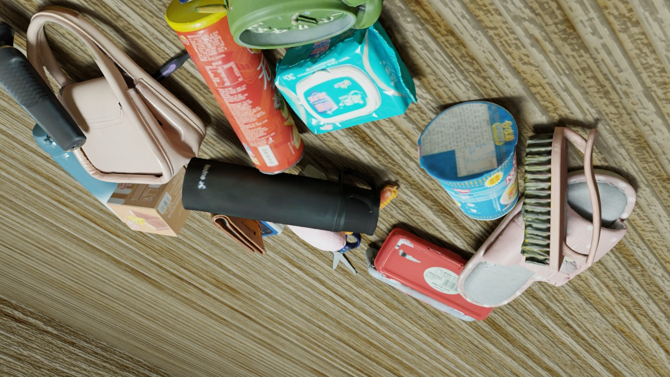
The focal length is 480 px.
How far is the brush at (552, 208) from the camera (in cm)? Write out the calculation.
Opposite edges: (557, 127), (557, 271)
Actual size across the line of sight ≈ 14.8 cm
Size in pixels = 271 - 127 = 144 px
Distance = focal length * actual size / size in pixels = 480 * 14.8 / 144 = 49.3 cm
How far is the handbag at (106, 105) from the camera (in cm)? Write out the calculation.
Opposite edges: (30, 22), (188, 162)
Actual size across the line of sight ≈ 26.9 cm
Size in pixels = sqrt((188 - 30)^2 + (162 - 22)^2) = 211 px
Distance = focal length * actual size / size in pixels = 480 * 26.9 / 211 = 61.2 cm
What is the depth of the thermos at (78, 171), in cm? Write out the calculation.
Opposite edges: (34, 126), (111, 195)
Actual size across the line of sight ≈ 17.1 cm
Size in pixels = sqrt((111 - 34)^2 + (195 - 126)^2) = 103 px
Distance = focal length * actual size / size in pixels = 480 * 17.1 / 103 = 79.7 cm
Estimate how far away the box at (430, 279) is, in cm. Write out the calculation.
Opposite edges: (366, 250), (492, 308)
Actual size across the line of sight ≈ 22.0 cm
Size in pixels = sqrt((492 - 366)^2 + (308 - 250)^2) = 139 px
Distance = focal length * actual size / size in pixels = 480 * 22.0 / 139 = 76.0 cm
